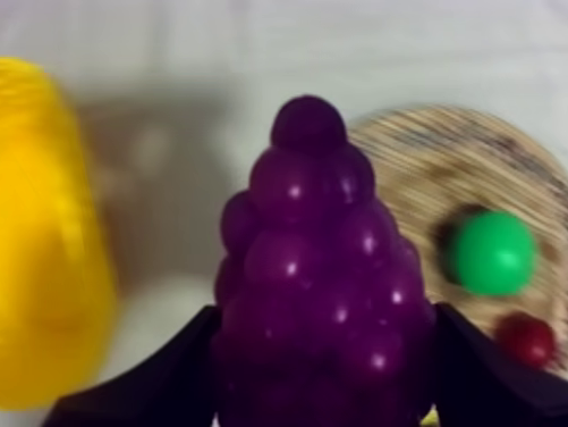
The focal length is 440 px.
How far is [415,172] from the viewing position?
342mm

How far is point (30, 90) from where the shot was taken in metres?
0.292

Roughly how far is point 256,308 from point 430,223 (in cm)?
27.9

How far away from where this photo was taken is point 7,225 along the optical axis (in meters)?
0.332

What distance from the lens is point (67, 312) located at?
1.089 ft

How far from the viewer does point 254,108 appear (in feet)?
1.121

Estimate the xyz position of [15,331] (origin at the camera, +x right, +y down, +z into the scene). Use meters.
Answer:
(-0.229, 0.097, 0.311)

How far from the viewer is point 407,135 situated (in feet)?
1.101

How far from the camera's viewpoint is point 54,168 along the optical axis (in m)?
0.337

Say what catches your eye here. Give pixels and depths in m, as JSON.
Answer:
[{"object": "yellow basket", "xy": [5, 239], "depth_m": 0.331}, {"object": "board", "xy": [548, 216], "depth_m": 0.344}]

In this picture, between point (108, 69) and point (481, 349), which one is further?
point (108, 69)

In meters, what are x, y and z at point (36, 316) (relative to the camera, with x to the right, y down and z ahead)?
(-0.214, 0.087, 0.327)

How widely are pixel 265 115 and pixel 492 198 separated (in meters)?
0.204

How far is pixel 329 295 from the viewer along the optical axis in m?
0.100

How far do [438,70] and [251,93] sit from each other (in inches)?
6.23

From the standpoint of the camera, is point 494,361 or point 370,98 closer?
point 494,361

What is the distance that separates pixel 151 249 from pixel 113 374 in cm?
12.2
